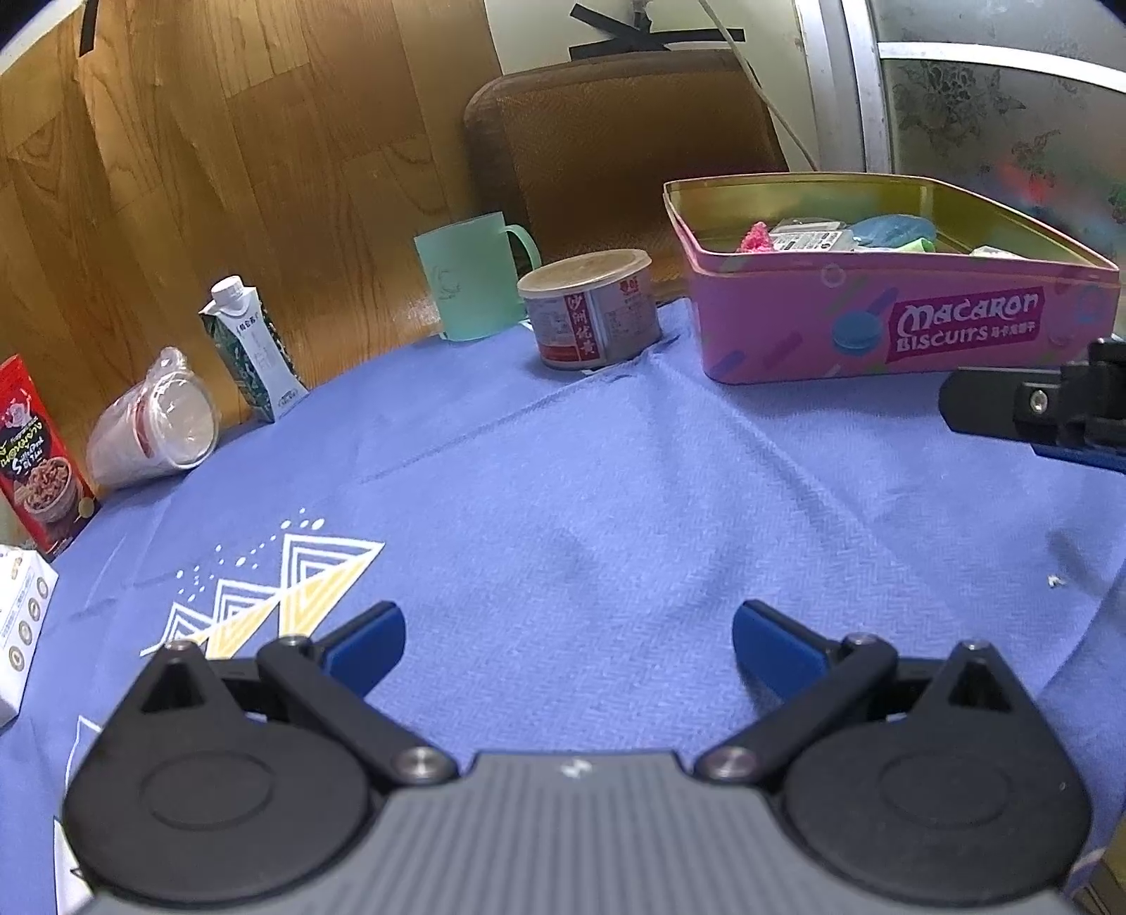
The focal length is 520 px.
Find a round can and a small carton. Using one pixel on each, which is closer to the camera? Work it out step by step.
Round can: at (592, 310), depth: about 30.0 cm
Small carton: at (250, 349), depth: about 37.7 cm
Comparison: 30.0 < 37.7
Closer: round can
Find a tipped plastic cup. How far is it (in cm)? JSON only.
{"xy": [159, 423], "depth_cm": 33.3}
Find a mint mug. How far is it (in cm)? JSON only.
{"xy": [472, 275], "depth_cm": 41.1}
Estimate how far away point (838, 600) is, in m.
0.16
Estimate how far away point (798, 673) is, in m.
0.10
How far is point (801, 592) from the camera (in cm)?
16.4
